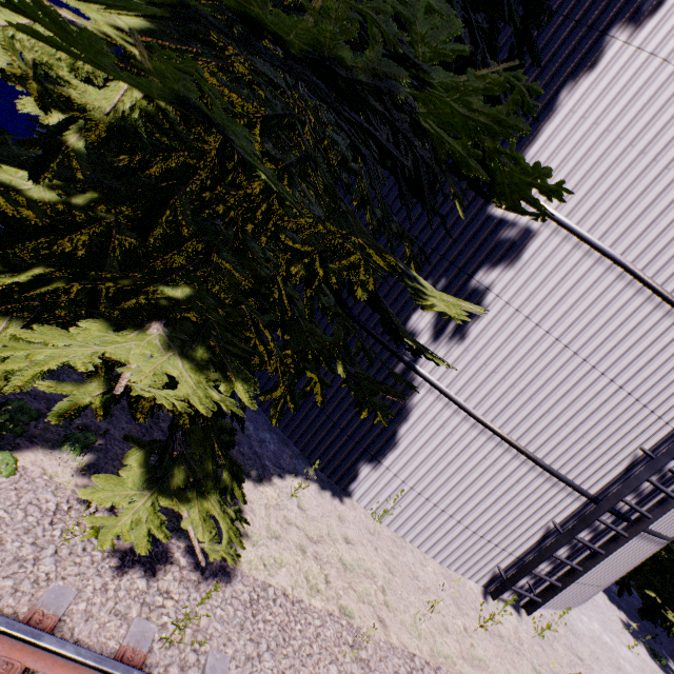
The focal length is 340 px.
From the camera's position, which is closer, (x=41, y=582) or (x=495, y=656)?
(x=41, y=582)

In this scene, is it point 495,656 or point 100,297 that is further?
point 495,656

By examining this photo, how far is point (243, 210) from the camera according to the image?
134 inches

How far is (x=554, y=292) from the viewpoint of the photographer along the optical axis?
514 cm

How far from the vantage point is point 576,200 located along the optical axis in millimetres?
4898

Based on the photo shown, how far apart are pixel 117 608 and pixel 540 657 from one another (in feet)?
23.9

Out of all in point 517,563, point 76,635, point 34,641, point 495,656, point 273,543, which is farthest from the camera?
point 517,563

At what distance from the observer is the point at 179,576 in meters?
3.62

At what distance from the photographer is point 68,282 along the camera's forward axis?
3.13 meters

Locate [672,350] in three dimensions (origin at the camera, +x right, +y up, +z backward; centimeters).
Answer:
(504, -20, -507)

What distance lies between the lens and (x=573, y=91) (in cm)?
480

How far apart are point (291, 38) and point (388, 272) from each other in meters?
3.90

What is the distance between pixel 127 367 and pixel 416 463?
5.11m

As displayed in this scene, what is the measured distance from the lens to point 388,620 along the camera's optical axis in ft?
15.8

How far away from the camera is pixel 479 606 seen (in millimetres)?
6250

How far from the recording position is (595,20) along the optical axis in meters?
4.67

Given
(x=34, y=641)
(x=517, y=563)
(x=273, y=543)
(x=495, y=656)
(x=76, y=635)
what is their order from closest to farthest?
(x=34, y=641) < (x=76, y=635) < (x=273, y=543) < (x=495, y=656) < (x=517, y=563)

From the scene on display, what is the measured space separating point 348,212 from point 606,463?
601 centimetres

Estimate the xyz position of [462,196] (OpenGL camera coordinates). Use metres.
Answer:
(1.96, 2.20, -5.26)

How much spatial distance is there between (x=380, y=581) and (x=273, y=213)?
563cm

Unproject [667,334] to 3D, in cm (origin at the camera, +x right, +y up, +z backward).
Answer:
(492, 4, -502)

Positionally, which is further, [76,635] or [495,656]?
[495,656]

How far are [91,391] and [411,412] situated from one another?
4.67 metres
